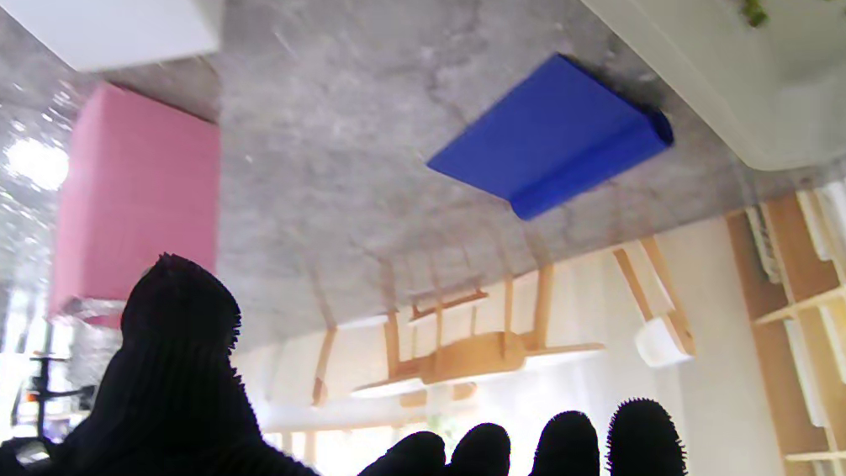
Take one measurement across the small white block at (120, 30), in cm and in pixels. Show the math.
True size: about 6.1 cm
Endpoints: (27, 30), (222, 30)
Size in the image = 222 - 27 = 195 px
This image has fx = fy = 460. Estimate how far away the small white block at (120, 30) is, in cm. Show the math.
Distance from the camera = focal length * true size / size in the image = 460 * 6.1 / 195 = 14.4 cm
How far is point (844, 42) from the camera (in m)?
0.219
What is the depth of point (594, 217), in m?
0.425
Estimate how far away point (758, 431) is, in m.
0.367
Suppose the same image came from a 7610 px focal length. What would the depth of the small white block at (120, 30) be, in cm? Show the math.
Distance from the camera = focal length * true size / size in the image = 7610 * 6.1 / 195 = 238.1 cm
